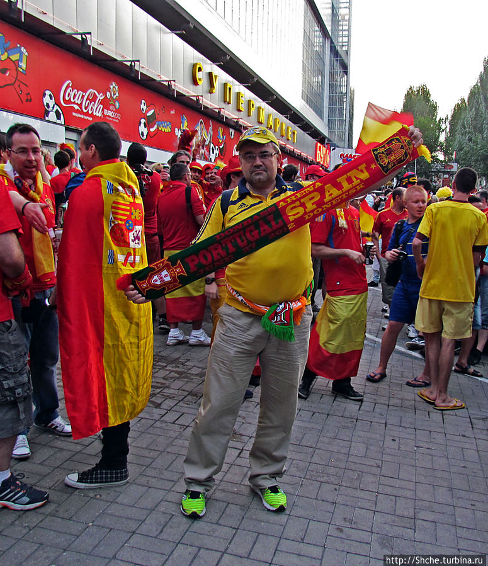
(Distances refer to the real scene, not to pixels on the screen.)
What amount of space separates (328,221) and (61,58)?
10474 mm

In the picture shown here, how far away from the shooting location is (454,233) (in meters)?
4.50

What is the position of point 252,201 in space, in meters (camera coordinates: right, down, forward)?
(0.05, -0.48, 2.86)

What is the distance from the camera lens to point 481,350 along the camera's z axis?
6.08 metres

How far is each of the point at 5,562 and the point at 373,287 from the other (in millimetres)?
9909

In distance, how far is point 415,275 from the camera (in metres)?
4.99

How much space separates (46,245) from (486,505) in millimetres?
3159

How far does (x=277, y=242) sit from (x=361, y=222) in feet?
7.28

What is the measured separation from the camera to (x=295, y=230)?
2.73 m

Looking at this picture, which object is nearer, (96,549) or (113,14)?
(96,549)

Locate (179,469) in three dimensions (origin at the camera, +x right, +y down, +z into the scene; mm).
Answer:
(-424, 1231, 3248)

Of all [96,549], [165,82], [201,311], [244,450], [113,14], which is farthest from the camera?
[165,82]

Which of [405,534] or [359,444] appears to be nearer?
[405,534]

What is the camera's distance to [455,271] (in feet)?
14.7

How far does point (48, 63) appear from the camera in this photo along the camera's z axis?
37.9ft

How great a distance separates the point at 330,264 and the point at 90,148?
2439 millimetres

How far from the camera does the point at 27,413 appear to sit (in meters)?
2.82

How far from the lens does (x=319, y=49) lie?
168ft

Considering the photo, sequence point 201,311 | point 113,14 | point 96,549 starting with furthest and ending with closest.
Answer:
point 113,14 > point 201,311 > point 96,549

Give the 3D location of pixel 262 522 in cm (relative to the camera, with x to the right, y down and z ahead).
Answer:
(11, 134, 275)

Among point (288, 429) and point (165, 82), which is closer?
point (288, 429)

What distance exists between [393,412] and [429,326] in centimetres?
89

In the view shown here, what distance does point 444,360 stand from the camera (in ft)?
14.7
